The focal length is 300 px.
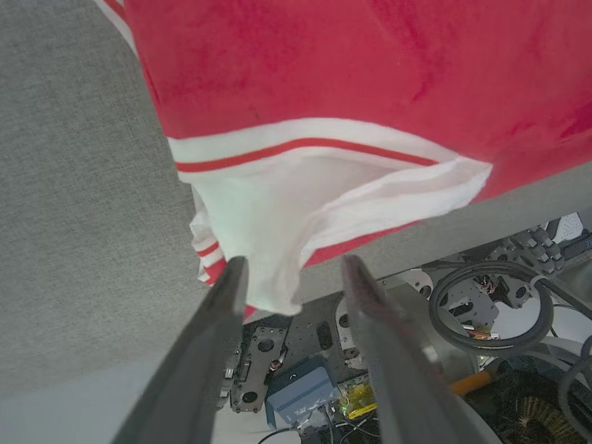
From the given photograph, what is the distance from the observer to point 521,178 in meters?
0.22

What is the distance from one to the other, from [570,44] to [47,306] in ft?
1.18

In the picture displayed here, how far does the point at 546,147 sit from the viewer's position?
0.20 meters

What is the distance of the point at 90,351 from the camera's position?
0.21m

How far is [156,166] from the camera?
15.7cm

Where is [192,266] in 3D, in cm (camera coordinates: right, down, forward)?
(-6.4, 2.8, 19.0)

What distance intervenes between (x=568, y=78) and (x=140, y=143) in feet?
0.86

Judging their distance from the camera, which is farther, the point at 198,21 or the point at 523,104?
the point at 523,104

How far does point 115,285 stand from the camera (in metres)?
0.18

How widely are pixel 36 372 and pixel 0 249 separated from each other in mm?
103

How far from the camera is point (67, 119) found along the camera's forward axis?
139mm

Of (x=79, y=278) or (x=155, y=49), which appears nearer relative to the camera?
(x=155, y=49)

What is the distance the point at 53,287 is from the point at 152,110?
0.12m

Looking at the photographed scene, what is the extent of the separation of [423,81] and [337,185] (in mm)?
74

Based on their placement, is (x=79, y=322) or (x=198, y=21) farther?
(x=79, y=322)

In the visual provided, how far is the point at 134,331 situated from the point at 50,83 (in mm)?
156

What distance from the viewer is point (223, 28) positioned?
4.93 inches

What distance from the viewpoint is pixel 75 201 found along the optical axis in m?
0.16

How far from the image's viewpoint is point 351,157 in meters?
0.17

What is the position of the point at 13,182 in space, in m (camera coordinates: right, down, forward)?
(-0.139, -0.020, 0.146)

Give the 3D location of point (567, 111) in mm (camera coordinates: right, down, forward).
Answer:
(185, -75, 196)
